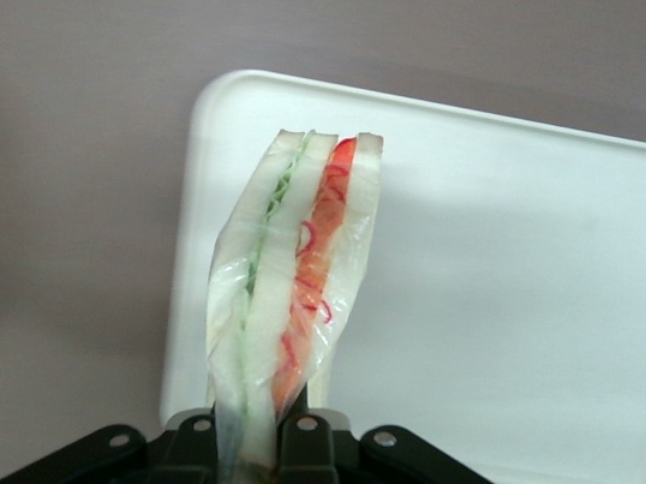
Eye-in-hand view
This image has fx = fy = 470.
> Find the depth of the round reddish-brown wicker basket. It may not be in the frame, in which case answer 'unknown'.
unknown
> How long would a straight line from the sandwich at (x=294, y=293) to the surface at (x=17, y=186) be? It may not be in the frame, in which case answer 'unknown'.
Approx. 255 mm.
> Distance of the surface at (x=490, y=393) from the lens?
Approx. 339 mm.
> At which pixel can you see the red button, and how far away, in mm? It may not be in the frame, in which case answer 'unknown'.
unknown
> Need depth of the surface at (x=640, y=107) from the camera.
Approx. 295 mm.
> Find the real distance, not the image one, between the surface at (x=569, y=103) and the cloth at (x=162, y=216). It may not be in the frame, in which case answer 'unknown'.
unknown
